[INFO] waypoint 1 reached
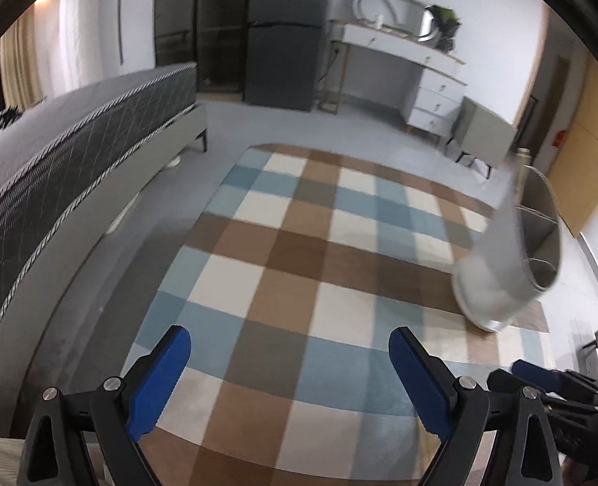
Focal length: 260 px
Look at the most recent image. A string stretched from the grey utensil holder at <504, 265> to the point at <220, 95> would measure 2028 millimetres.
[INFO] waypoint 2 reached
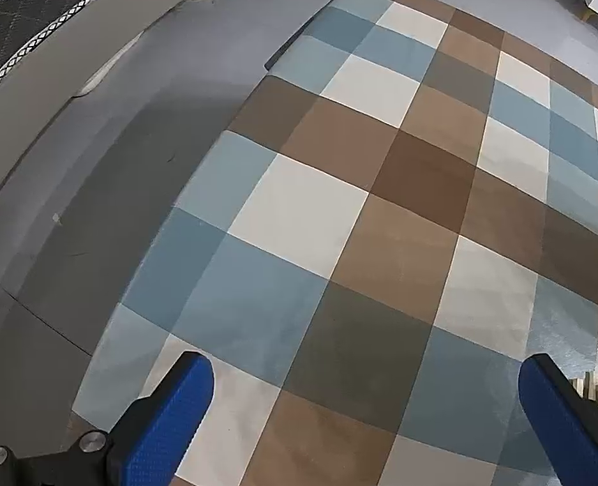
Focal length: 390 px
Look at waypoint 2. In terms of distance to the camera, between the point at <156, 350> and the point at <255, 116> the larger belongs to the point at <255, 116>.
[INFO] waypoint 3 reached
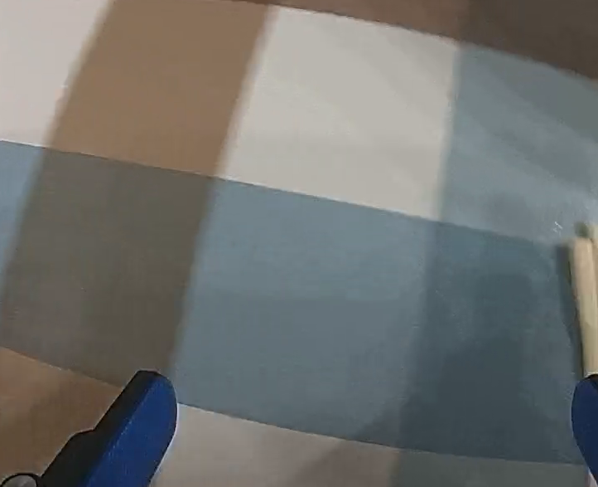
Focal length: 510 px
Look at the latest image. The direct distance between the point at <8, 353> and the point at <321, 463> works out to 98 millimetres.
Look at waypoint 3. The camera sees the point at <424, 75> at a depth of 151 millimetres.
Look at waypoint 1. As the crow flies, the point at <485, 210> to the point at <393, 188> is 242 millimetres.
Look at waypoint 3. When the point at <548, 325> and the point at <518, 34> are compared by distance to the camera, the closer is the point at <548, 325>.
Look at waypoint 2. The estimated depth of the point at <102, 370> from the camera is 178 millimetres.
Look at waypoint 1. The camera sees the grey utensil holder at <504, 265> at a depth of 196 millimetres.
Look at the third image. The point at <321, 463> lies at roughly 126 millimetres from the camera.
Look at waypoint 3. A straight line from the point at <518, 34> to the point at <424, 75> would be 41 millimetres long.
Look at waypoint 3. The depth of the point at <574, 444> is 123 millimetres.
